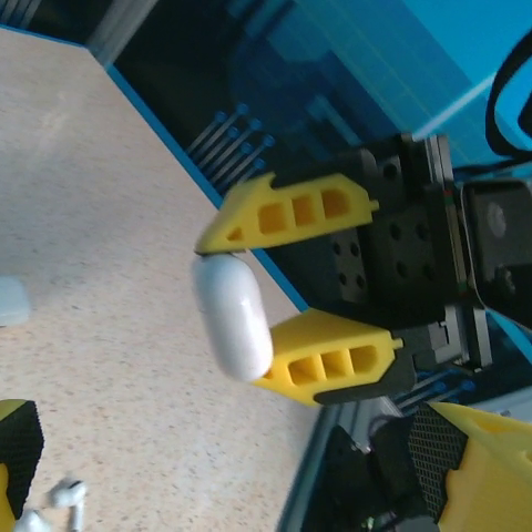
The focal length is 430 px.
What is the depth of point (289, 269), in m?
0.796
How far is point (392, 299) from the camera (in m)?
0.192
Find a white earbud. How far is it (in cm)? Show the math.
Pixel: (68, 493)
Edge pixels: (51, 503), (83, 506)
Apparent size = sqrt((83 - 51)^2 + (506 - 503)^2) = 32 px
True size: about 2.3 cm
Distance = focal length * true size / apparent size = 430 * 2.3 / 32 = 30.9 cm
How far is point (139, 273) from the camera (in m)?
0.503
